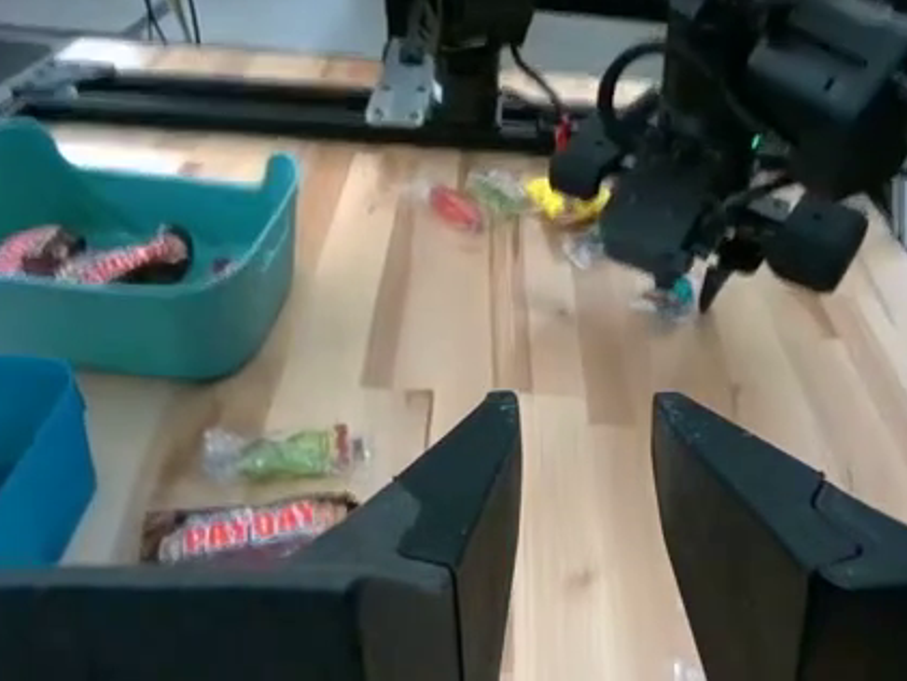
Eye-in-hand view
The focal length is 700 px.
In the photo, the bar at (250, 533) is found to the left of the gripper.
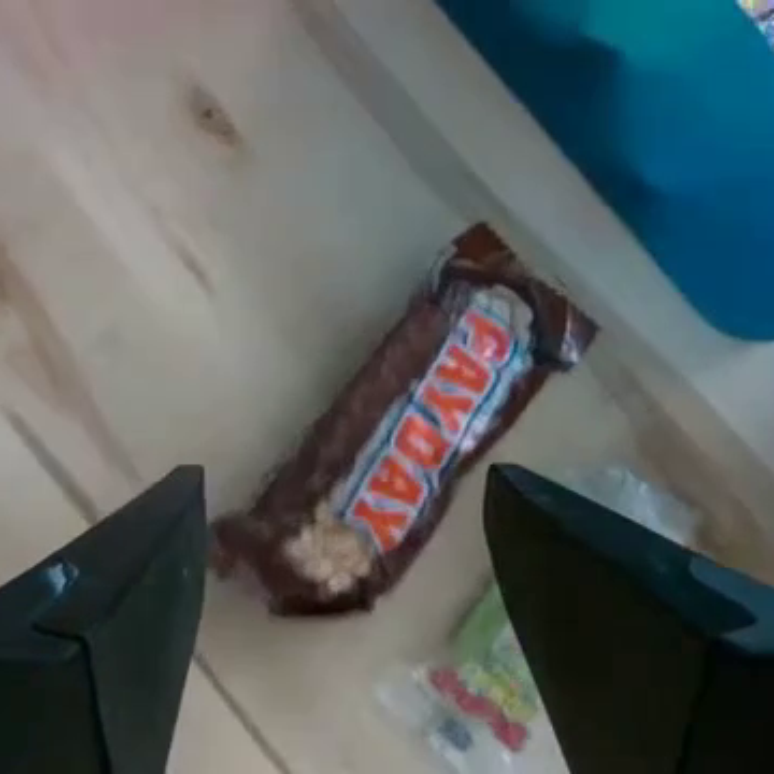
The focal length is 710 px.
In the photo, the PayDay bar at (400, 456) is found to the right of the gripper.
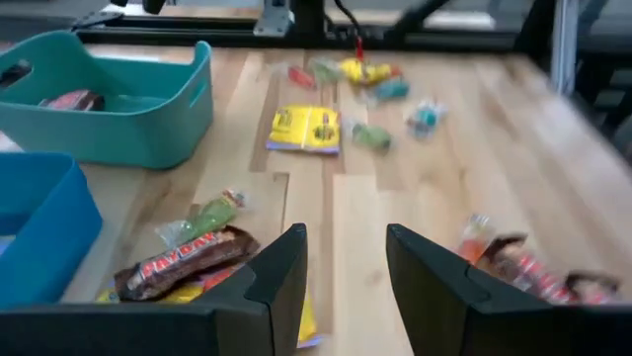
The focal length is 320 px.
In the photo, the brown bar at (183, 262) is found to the left of the gripper.
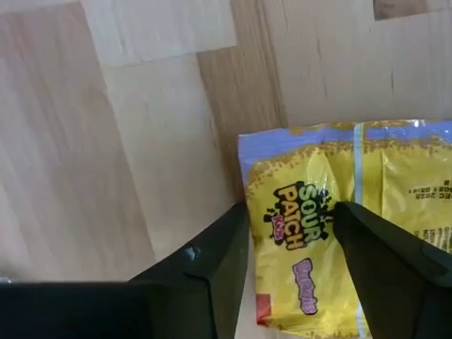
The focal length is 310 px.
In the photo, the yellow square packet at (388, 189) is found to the right of the gripper.
